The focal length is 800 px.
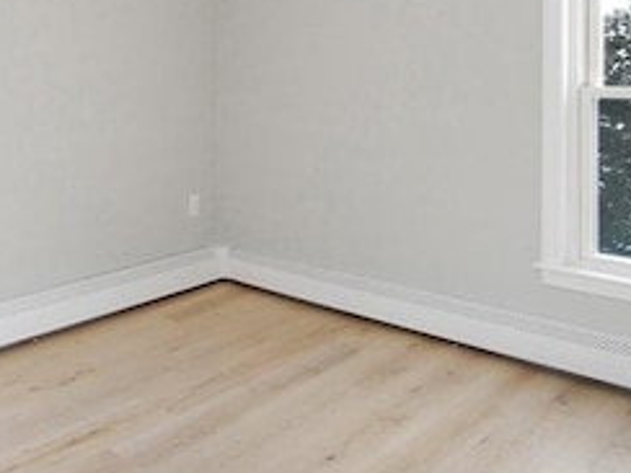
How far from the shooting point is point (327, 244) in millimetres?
4468

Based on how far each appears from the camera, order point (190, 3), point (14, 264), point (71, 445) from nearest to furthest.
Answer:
point (71, 445)
point (14, 264)
point (190, 3)

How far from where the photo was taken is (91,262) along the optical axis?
4057 millimetres

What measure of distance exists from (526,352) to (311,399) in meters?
1.07

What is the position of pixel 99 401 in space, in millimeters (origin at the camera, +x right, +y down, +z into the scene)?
(-861, 658, 3173)

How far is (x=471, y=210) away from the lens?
3.99m

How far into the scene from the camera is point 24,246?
12.0 feet

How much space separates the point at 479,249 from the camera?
3998 millimetres

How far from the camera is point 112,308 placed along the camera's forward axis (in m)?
4.18

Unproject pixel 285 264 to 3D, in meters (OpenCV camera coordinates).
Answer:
(-0.19, 0.15, 4.64)

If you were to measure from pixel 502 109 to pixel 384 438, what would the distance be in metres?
1.58

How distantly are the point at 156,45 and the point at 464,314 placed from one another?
2052 mm

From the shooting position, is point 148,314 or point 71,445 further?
point 148,314

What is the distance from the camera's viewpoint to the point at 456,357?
3941 mm

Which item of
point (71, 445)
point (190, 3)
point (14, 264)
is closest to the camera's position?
point (71, 445)

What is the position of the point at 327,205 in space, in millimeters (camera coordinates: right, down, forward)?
(38, -175, 4427)

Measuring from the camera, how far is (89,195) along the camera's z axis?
398cm

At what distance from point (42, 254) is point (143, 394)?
951mm

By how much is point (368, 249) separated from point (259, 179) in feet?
2.50

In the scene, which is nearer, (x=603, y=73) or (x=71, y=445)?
(x=71, y=445)

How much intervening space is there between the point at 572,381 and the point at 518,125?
109cm

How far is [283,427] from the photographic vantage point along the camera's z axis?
312 cm
